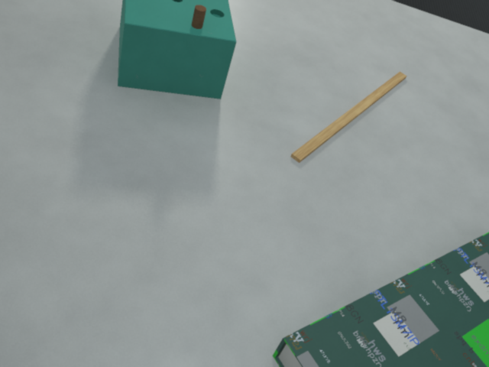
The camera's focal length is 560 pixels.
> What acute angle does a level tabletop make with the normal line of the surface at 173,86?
0 deg
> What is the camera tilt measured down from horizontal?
45 deg
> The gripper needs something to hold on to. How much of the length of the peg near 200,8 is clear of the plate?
14 mm
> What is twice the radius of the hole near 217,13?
11 mm
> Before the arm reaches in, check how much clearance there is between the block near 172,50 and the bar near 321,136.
73 mm
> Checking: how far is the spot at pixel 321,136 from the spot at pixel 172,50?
127 mm
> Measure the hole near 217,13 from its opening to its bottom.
4 mm
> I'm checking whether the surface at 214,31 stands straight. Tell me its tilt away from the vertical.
90 deg
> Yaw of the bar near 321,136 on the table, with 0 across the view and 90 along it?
51 deg
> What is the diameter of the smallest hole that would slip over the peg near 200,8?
8 mm
